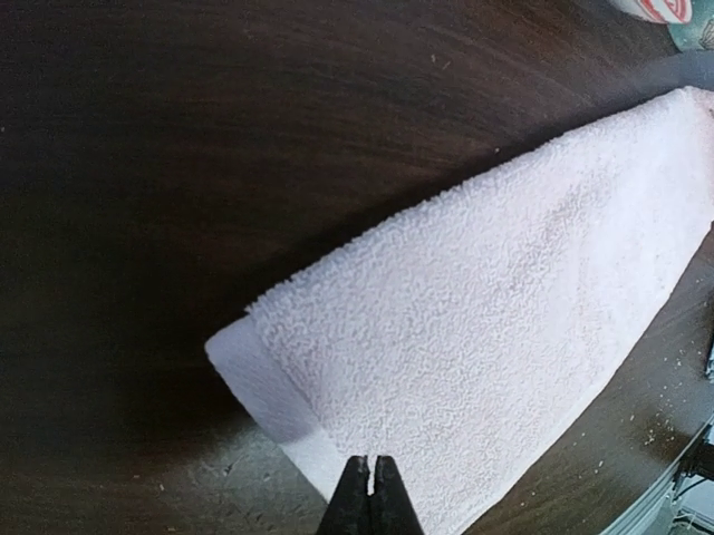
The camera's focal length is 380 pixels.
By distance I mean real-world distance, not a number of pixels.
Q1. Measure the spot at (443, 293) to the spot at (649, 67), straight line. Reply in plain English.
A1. They're about 28.0 cm apart.

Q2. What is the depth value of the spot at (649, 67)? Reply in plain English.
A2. 21.0 cm from the camera.

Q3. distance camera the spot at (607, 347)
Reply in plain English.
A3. Around 19.5 cm.

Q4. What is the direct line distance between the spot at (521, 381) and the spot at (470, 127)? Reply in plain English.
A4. They're about 11.3 cm apart.

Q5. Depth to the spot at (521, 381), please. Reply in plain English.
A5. The depth is 15.9 cm.

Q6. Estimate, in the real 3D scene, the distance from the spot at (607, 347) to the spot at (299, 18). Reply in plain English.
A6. 23.2 cm or so.

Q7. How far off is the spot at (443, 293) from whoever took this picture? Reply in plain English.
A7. Depth: 13.0 cm.

